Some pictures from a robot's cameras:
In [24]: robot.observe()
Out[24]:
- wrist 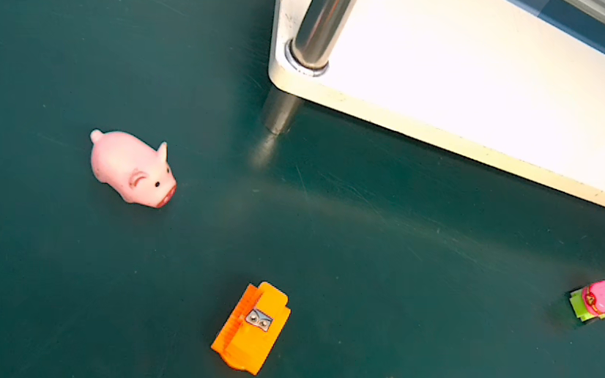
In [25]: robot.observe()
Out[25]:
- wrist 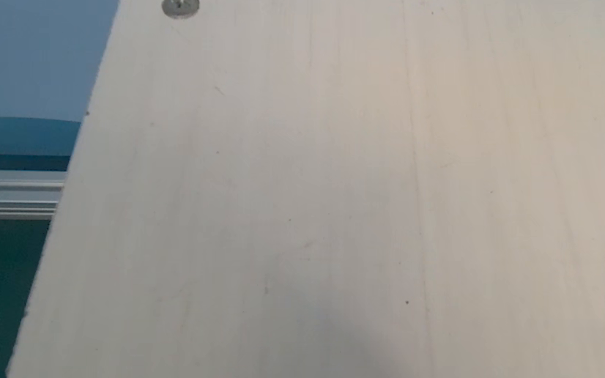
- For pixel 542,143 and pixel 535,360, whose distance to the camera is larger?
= pixel 542,143
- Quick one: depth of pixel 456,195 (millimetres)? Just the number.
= 132
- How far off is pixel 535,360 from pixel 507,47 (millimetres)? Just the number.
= 98
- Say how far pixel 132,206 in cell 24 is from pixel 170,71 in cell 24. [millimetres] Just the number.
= 102
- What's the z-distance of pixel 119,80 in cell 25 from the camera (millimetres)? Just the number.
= 154
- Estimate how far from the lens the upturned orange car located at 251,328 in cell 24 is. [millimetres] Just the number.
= 268
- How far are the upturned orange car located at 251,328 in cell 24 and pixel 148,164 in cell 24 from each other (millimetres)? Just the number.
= 104
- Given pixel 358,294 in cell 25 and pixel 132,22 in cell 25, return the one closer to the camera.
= pixel 358,294 in cell 25
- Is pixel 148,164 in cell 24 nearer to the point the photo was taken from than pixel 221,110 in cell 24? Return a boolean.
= True
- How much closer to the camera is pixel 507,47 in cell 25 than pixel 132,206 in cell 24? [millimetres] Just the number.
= 145
